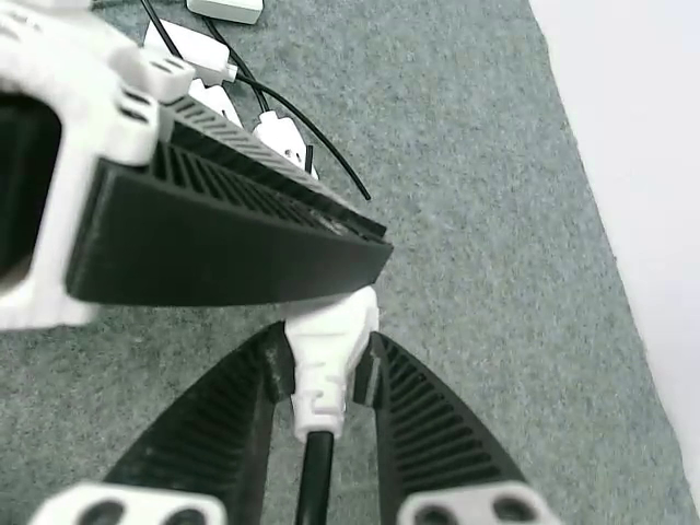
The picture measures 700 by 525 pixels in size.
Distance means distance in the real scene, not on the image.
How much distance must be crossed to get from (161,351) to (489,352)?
257 mm

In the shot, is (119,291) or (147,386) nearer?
(119,291)

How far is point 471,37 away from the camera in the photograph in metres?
0.500

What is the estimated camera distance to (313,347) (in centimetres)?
12.5

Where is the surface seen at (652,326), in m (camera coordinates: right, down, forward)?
(0.301, 0.068, 0.488)

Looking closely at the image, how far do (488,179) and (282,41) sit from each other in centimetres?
21.8

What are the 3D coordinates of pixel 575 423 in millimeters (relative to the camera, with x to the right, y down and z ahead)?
(201, 146, 436)

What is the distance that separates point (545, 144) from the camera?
0.508m

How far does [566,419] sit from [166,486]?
0.429 metres

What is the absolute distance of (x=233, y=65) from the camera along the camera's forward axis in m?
0.364

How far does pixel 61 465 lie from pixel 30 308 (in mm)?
252

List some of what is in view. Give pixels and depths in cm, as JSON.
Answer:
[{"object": "white two-prong plug", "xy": [326, 366], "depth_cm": 12.4}]

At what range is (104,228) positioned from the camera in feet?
0.234

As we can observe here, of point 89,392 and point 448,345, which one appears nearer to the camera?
point 89,392

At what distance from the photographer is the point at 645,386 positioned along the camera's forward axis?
0.485 metres

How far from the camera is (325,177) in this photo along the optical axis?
383 millimetres

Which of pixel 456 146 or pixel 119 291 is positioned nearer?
pixel 119 291

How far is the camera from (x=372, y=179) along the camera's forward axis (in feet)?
1.324
